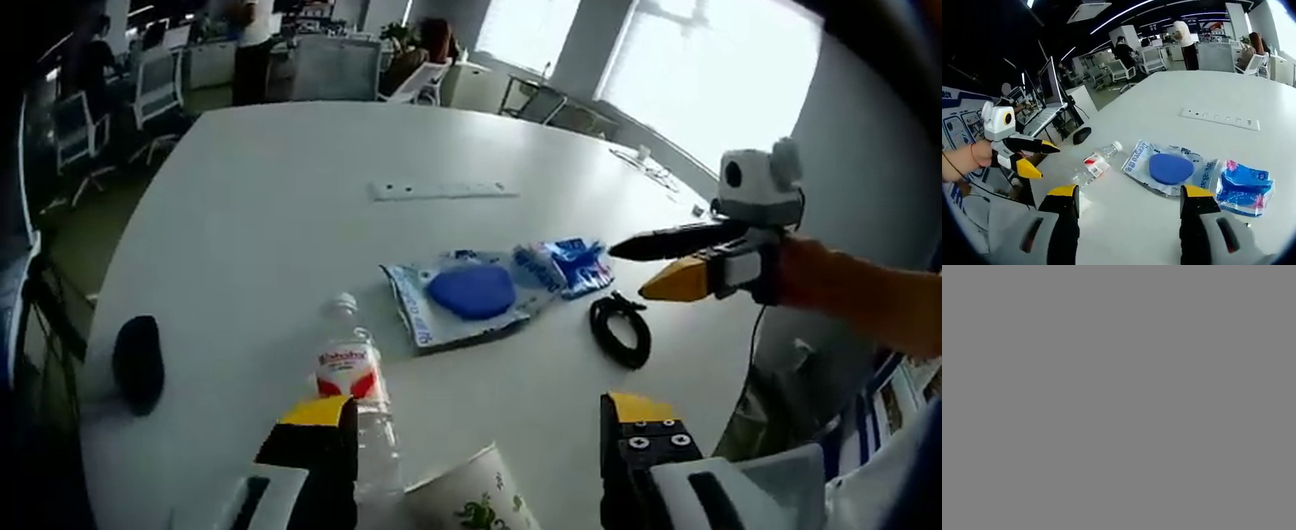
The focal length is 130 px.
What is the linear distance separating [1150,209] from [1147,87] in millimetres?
706

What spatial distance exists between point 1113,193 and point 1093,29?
5648mm

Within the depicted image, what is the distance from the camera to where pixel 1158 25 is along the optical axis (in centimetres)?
230.7

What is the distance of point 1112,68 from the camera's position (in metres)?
2.91

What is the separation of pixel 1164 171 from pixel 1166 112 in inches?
10.31

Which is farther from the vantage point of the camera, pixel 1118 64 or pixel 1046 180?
pixel 1118 64

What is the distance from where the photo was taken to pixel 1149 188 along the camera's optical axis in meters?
0.25

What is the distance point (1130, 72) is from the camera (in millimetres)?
2775

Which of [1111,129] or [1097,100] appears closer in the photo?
[1111,129]

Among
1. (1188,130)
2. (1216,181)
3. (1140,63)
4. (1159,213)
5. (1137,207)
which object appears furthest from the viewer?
(1140,63)

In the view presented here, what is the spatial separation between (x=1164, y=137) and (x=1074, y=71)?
5.45 metres

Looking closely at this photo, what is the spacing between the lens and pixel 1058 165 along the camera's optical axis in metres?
0.45

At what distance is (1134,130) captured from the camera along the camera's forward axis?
1.455ft

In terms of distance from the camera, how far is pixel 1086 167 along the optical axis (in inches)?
12.15

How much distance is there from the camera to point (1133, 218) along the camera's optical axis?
20.9 centimetres

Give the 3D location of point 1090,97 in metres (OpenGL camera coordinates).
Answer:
(-0.498, 0.581, -2.030)

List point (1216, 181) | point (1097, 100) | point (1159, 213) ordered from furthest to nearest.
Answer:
point (1097, 100), point (1159, 213), point (1216, 181)

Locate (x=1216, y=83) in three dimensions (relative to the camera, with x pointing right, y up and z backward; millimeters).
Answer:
(520, 266, -482)

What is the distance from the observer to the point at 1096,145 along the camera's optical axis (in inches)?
17.96

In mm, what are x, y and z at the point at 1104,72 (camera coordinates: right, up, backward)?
(-580, 2231, -4272)

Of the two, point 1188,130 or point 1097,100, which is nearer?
point 1188,130

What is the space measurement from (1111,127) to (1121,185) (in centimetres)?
28.2

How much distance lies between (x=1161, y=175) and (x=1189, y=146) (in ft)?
0.37
